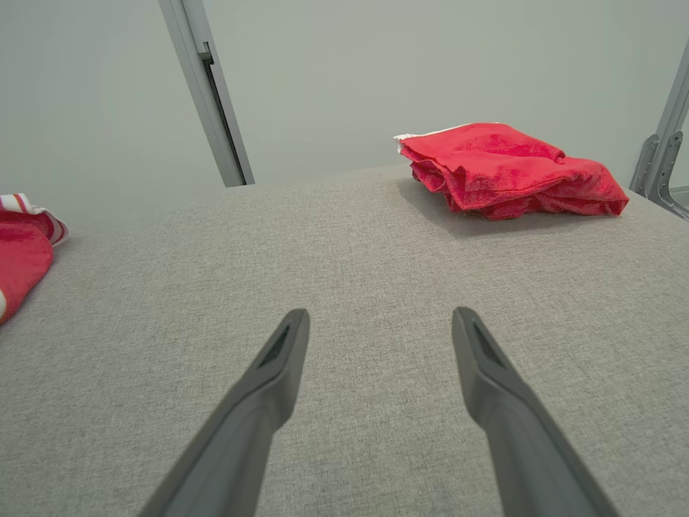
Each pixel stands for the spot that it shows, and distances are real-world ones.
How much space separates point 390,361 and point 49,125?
32.75 inches

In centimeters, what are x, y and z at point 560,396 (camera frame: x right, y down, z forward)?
(10.7, 6.9, 16.3)

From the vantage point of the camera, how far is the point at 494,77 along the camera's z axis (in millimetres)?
724

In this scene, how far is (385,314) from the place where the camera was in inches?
8.57

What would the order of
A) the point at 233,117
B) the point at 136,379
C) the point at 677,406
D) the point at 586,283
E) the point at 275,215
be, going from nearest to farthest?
the point at 677,406 < the point at 136,379 < the point at 586,283 < the point at 275,215 < the point at 233,117

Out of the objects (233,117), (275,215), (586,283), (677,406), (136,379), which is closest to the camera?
(677,406)

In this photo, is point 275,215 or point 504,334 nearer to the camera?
point 504,334

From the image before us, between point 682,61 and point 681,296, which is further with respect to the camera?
point 682,61

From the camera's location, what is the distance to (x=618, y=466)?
0.134 m

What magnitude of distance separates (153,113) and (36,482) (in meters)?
0.703

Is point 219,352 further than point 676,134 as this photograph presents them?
No

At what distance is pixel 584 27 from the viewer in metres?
0.687

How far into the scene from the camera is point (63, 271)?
31.0cm

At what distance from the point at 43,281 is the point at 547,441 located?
370 millimetres

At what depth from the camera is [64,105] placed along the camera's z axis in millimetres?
694

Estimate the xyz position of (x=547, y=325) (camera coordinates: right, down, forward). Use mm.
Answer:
(121, 40, 199)

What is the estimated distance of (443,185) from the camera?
11.04 inches

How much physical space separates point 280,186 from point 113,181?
20.72 inches

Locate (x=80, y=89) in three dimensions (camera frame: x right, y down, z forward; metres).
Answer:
(-0.473, -0.303, 0.683)

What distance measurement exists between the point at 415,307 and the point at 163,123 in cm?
70.2

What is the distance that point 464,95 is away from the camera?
737mm

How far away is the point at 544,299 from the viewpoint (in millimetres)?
215

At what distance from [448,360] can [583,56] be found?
0.836m
